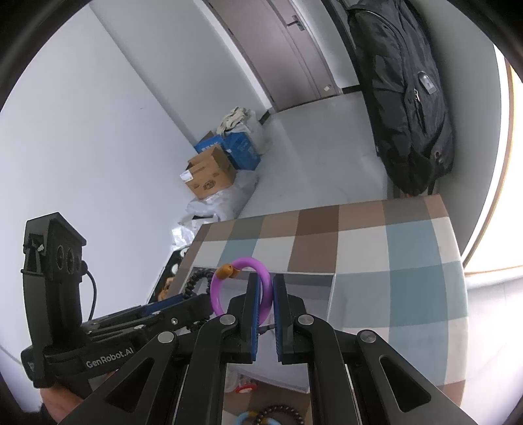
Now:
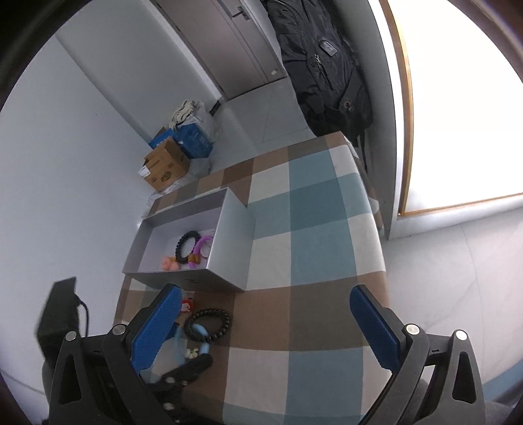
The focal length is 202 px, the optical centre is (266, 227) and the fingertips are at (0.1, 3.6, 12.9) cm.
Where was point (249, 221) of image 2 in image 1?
[340, 303]
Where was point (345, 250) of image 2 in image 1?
[440, 357]
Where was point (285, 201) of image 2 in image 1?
[383, 284]
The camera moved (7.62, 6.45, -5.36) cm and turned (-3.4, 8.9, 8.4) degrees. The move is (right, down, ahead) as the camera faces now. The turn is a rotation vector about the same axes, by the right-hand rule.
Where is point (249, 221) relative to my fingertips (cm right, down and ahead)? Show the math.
In image 1: (340, 303)
Lens distortion: too large to triangulate
Estimated depth ≈ 24.2 cm
Right of the camera = (x - centre x) * depth / focal length = (249 - 266) * 24.2 / 202 = -2.0 cm
Down from the camera = (y - centre y) * depth / focal length = (221 - 227) * 24.2 / 202 = -0.7 cm
Offset = (right, down, depth) - fingertips = (-2.0, -0.7, 24.2) - (0.1, 3.6, 12.9) = (-2.1, -4.3, 11.3) cm
Is that point where the fingertips would close? no
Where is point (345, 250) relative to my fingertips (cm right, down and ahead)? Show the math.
In image 1: (440, 357)
Lens distortion: too large to triangulate
Estimated depth ≈ 18.2 cm
Right of the camera ≈ 7.5 cm
Down from the camera ≈ 2.2 cm
Offset = (right, down, depth) - fingertips = (7.5, 2.2, 18.2) - (0.1, 3.6, 12.9) = (7.4, -1.4, 5.3) cm
Is that point where the fingertips would close? no
